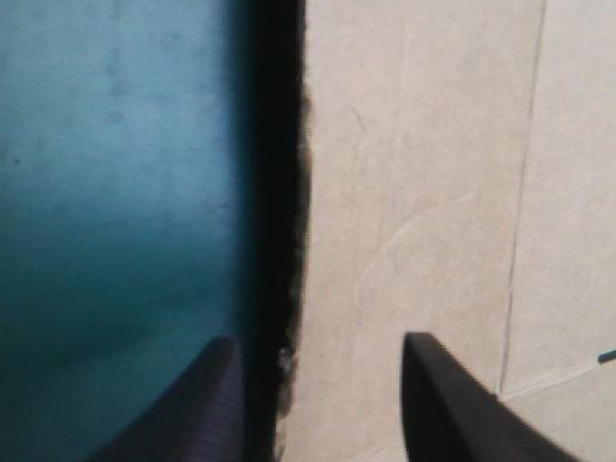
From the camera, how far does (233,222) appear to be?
5.90 inches

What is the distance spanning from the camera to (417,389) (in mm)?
104

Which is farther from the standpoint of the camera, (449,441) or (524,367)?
(524,367)

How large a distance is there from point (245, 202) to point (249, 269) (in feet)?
0.057

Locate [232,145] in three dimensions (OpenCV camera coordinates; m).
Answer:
(-0.018, -0.020, 0.146)

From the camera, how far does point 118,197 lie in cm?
13.4

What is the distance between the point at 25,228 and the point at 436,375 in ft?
0.282

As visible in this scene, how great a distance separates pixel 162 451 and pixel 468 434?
0.040 metres

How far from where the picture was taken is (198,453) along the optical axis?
0.275 feet

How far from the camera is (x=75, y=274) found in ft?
0.434

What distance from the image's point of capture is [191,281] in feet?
0.481

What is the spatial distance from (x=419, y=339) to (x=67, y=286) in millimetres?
75

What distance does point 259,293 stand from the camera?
15.7 cm

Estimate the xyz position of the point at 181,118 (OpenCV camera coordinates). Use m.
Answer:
(-0.029, -0.025, 0.138)

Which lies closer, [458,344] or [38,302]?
[38,302]

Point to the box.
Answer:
[447, 176]

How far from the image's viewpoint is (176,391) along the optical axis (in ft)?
0.310
